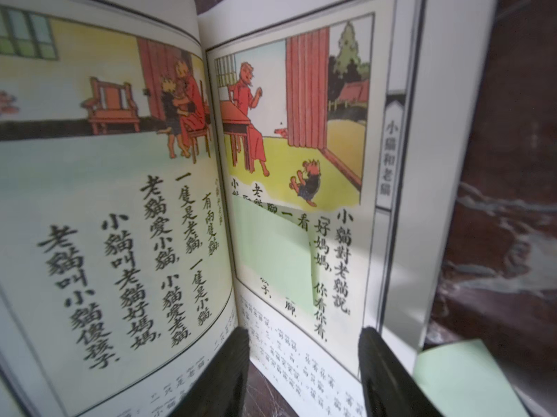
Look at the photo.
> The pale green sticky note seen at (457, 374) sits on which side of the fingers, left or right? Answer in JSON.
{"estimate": "right"}
